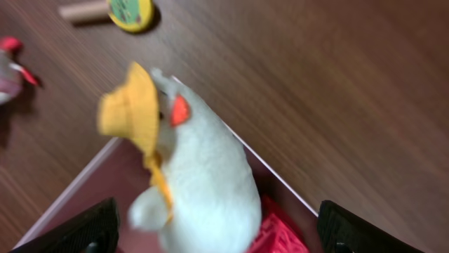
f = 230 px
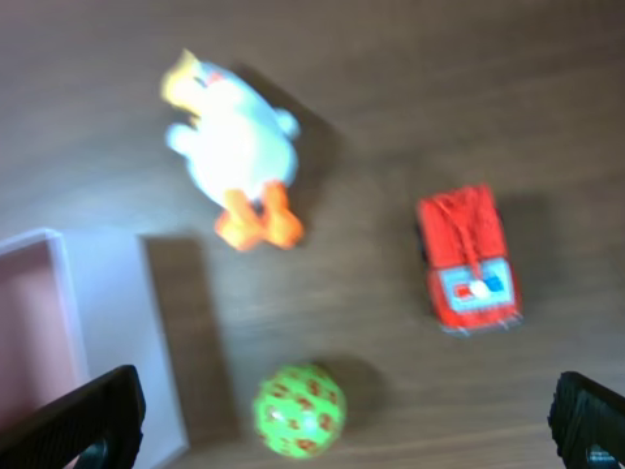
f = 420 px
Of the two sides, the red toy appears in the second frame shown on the right.
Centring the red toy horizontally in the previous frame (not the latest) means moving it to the right.
